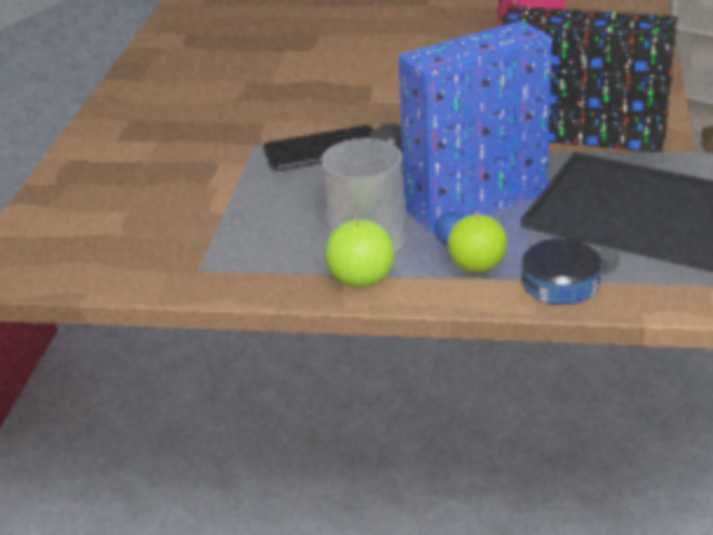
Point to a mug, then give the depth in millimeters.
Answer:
[364,193], 1271 millimeters

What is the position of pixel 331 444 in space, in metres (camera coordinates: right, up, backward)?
(-0.050, -0.366, -2.421)

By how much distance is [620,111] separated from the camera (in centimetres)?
146.0

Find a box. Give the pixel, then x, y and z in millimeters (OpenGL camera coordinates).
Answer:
[606, 76], at (311, 238, -1439)

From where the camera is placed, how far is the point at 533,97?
1327 mm

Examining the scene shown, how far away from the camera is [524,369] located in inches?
101.40

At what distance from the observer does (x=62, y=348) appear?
2.757 m

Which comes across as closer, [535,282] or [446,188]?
[535,282]

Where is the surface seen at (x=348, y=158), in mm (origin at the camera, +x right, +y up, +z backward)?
(-9, 125, -1340)

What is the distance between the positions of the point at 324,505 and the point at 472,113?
118.7 cm

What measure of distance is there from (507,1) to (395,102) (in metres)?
0.225

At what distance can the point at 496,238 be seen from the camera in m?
1.250

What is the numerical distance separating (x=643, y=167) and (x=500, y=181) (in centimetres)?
19.4

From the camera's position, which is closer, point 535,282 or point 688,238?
point 535,282

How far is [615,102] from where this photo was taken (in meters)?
1.455

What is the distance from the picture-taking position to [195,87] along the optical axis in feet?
5.652

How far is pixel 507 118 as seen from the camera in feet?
4.342

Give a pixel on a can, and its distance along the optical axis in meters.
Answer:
[561, 271], 1.215 meters

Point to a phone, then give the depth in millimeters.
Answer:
[308, 146], 1531 millimeters

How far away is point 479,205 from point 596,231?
0.460 ft
